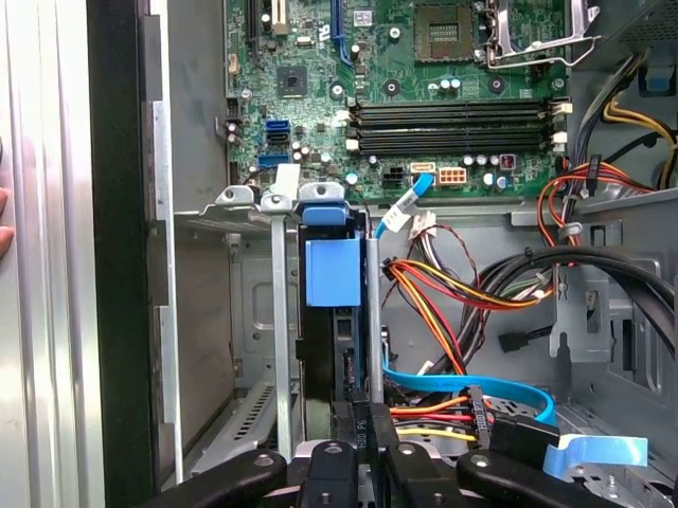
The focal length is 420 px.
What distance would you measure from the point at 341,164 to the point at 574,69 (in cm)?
18.7

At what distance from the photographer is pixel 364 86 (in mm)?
303

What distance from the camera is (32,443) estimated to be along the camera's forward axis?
0.333 metres

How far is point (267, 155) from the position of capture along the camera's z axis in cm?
30.3

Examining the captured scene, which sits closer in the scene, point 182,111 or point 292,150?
point 182,111

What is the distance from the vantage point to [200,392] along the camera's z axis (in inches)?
9.35

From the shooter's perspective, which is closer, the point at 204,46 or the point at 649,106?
the point at 204,46

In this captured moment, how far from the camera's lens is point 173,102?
0.729ft

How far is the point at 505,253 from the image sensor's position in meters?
0.314

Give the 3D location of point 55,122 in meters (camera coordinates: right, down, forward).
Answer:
(-0.225, -0.109, 0.328)

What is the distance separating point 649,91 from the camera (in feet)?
1.004

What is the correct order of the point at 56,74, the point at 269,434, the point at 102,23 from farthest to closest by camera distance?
the point at 56,74
the point at 269,434
the point at 102,23

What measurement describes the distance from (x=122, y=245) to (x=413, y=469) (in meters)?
0.123

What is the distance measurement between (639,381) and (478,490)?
271 mm

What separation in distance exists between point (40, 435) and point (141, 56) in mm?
327

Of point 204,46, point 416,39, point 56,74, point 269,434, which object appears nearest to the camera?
point 269,434

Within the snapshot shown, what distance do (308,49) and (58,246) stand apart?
248 millimetres

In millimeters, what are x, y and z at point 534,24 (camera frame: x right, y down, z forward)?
(141, -169, 299)

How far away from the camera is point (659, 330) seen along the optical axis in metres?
0.195

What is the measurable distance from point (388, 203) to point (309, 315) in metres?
0.160

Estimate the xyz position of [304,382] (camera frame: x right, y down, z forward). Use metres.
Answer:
(-0.014, 0.050, 0.170)

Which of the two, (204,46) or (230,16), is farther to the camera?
(230,16)

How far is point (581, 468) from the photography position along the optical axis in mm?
212
